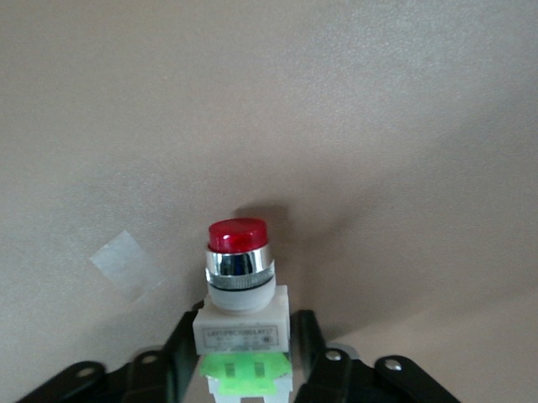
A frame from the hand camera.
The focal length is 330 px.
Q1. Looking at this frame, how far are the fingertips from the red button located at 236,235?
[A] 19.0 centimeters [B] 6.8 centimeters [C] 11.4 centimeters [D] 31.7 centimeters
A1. [B] 6.8 centimeters

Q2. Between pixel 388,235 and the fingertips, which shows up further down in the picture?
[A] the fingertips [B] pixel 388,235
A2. [A] the fingertips

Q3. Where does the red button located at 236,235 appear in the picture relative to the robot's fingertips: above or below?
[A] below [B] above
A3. [B] above

